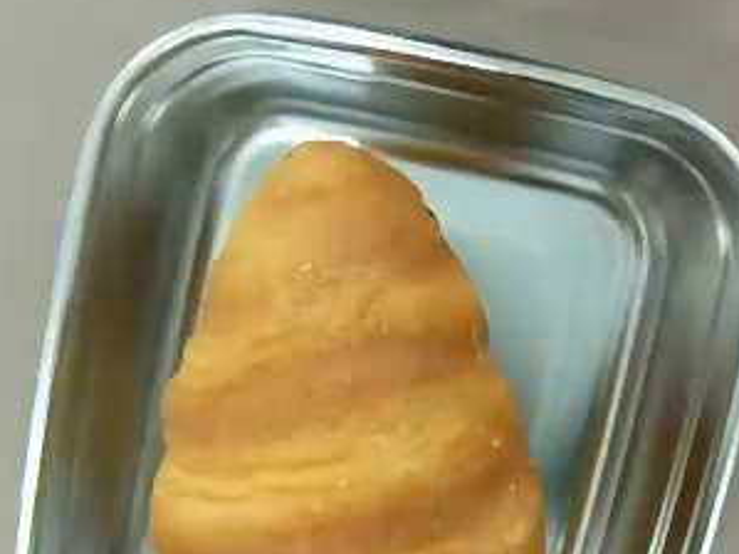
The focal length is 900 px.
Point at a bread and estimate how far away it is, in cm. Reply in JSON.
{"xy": [349, 498], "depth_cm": 10.5}
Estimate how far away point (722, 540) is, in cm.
21.1
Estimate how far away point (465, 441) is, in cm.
10.7
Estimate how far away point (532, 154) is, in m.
0.194
